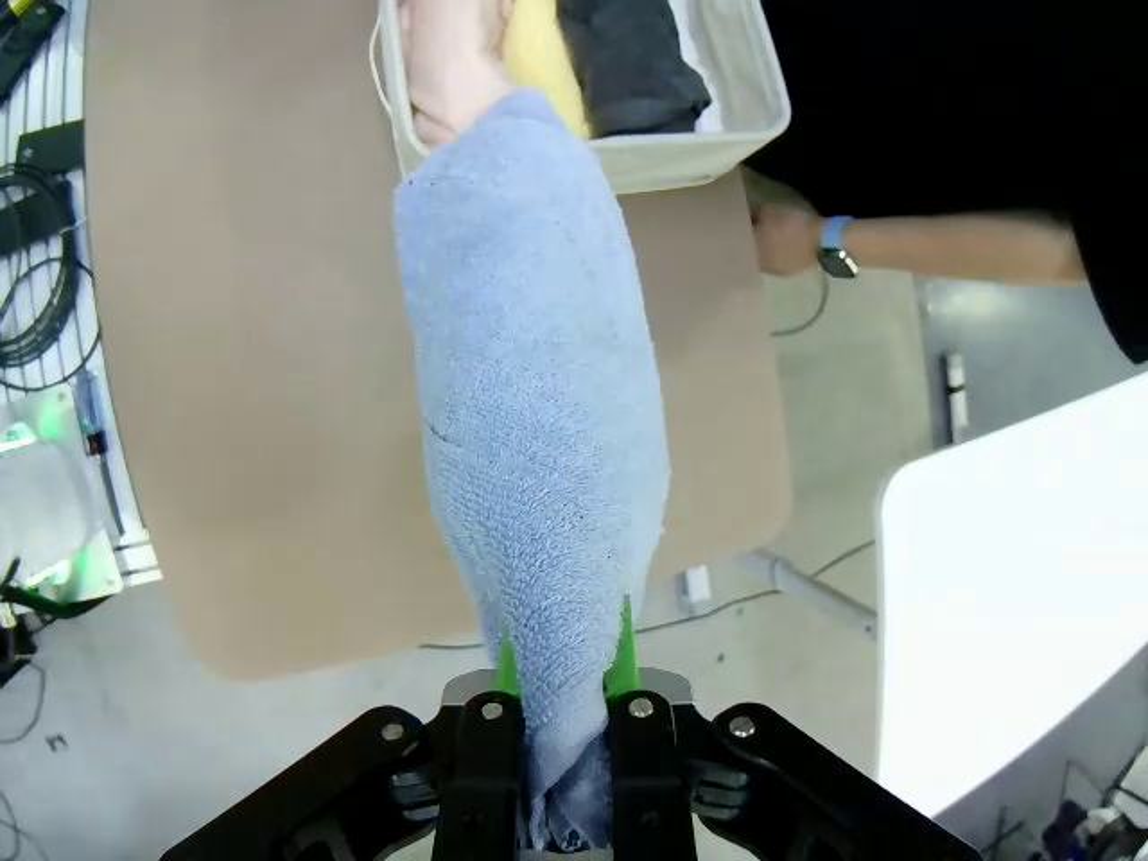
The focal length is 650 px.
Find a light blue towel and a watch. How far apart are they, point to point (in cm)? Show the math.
Light blue towel: pixel (540, 393), depth ~ 14.3 cm
Watch: pixel (834, 259), depth ~ 60.9 cm
Gap across the image ~ 32.5 cm
Depth gap = 60.9 - 14.3 = 46.6 cm
Total distance = sqrt(gap across the image**2 + depth gap**2) = sqrt(32.5**2 + 46.6**2) = 56.8 cm
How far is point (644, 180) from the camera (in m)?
0.50
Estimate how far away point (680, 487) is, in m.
0.59
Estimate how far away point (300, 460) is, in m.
0.51
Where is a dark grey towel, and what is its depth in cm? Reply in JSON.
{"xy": [639, 88], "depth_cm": 40.1}
